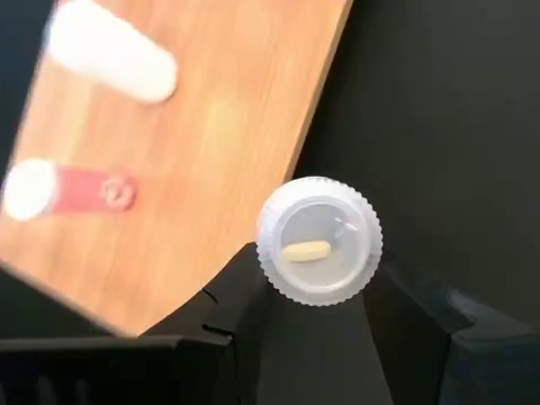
dist the spot at pixel <288, 149> to the spot at pixel <459, 191> (meters) = 0.102
the spot at pixel <208, 248> range from camera (meters) = 0.209
direct distance the spot at pixel <243, 217>–the spot at pixel <208, 248> (meters) = 0.027
the spot at pixel <143, 145> distance from viewpoint (meters) = 0.226
